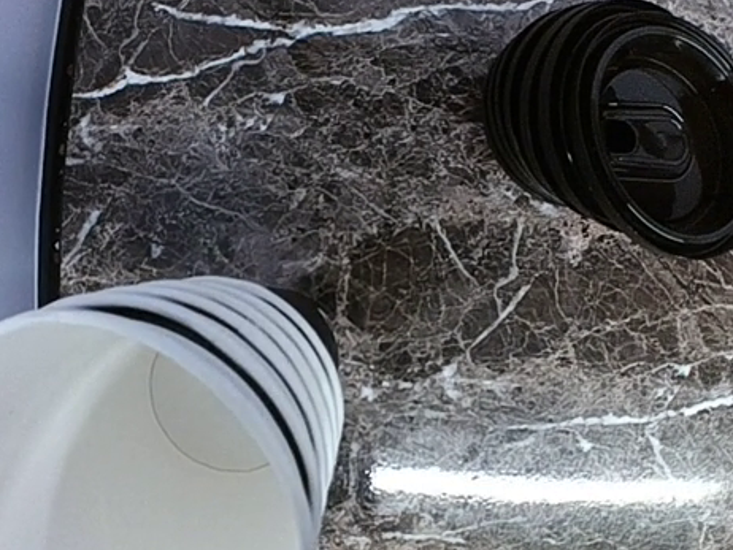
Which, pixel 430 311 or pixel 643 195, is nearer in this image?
pixel 643 195

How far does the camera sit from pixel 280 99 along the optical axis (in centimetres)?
27.5

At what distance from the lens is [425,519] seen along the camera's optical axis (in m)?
0.283

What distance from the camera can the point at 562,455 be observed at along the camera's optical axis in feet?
0.908

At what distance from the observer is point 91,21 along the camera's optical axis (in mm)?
279

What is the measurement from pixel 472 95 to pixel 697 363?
19.3 centimetres

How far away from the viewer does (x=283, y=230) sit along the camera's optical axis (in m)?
0.279

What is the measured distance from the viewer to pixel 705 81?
0.584ft

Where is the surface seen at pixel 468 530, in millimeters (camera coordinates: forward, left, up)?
(282, -61, -143)

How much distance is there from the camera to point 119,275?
0.939ft

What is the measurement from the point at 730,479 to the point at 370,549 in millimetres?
229

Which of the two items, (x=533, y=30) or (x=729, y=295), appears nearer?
(x=533, y=30)

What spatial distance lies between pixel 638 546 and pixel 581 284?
167 millimetres

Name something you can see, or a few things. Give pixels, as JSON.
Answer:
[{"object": "top cup", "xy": [124, 500]}]

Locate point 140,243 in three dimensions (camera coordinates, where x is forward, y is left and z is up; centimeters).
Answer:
(28.4, 12.5, 1.9)

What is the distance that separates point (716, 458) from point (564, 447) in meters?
0.106

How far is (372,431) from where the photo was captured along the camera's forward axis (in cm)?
28.2
